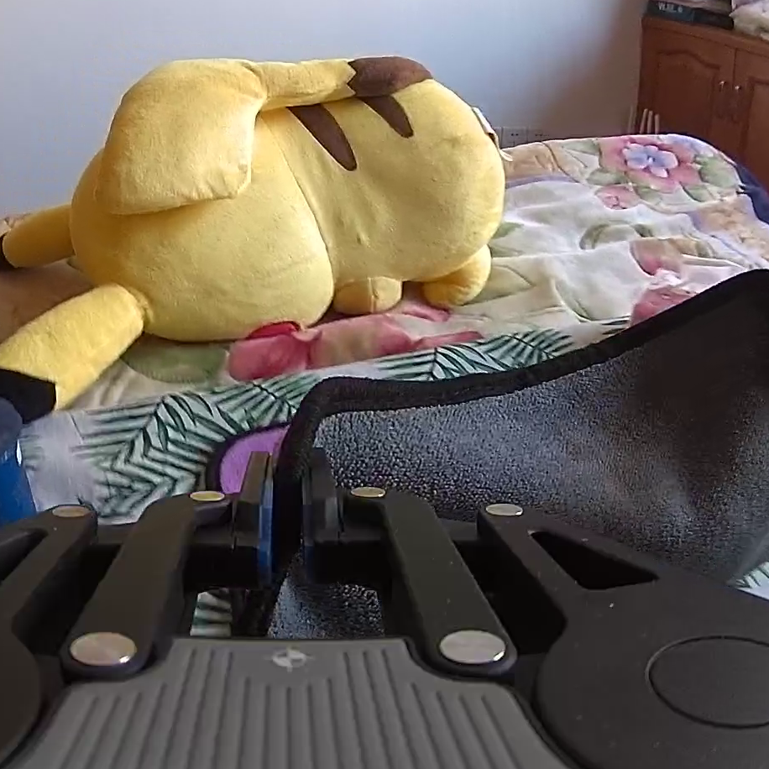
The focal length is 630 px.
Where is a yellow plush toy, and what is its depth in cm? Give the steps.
Position in the image: (246, 195)
Edges: (173, 63), (246, 333)
Size in the image = sqrt((246 - 173)^2 + (333 - 63)^2) = 280 px
Real size: about 21.8 cm
Distance = focal length * real size / size in the image = 630 * 21.8 / 280 = 49.0 cm
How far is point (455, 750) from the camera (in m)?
0.04
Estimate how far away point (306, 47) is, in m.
1.37
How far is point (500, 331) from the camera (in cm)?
49.5
